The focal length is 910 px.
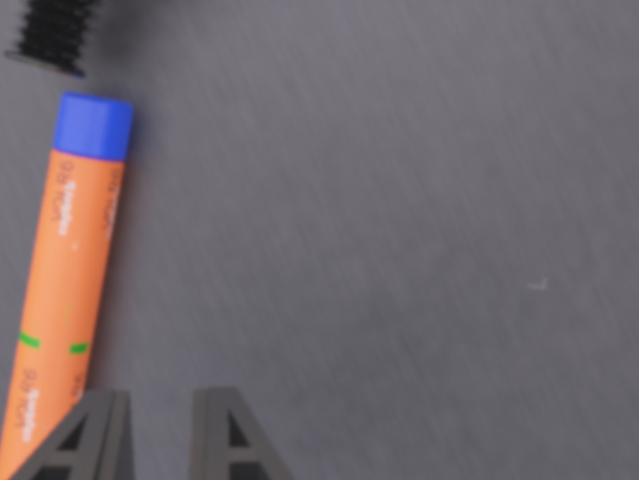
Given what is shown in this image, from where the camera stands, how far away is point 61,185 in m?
0.212

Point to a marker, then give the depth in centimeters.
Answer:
(65, 272), 21.4 centimeters

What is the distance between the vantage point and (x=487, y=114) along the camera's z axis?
222mm

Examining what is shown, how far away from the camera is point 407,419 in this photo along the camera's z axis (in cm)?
23.1

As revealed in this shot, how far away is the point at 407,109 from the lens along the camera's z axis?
223 millimetres

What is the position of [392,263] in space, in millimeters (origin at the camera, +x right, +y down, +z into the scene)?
(18, 6, 227)

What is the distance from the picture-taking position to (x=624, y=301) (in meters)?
0.226

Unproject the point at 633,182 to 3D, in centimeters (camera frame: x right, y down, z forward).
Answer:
(7.4, -1.4, 22.3)

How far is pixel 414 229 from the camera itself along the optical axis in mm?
226

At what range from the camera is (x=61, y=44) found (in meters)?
0.197

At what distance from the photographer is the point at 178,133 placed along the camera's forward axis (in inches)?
8.90
